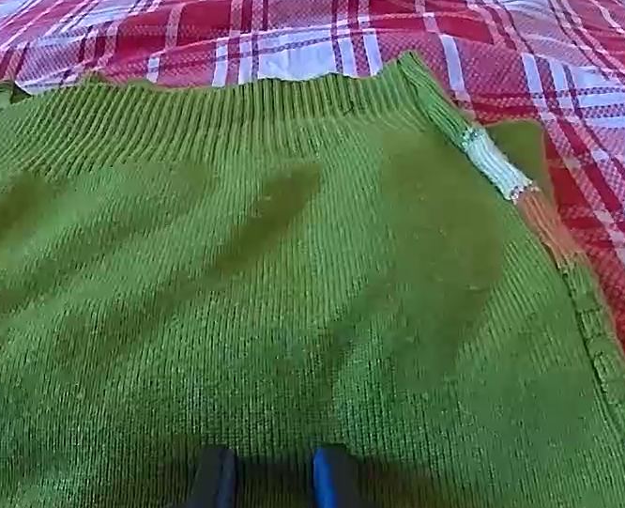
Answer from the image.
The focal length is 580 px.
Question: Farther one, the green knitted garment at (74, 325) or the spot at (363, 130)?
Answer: the spot at (363, 130)

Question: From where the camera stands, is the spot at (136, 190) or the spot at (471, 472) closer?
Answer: the spot at (471, 472)

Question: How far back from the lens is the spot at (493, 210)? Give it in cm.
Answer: ~17 centimeters

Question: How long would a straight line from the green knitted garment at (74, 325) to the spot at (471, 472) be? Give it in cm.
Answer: ~10 centimeters

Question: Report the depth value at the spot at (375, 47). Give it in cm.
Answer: ~31 centimeters

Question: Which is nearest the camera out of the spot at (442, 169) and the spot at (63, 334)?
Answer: the spot at (63, 334)

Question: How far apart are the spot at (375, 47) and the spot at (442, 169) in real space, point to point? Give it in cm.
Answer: ~15 centimeters

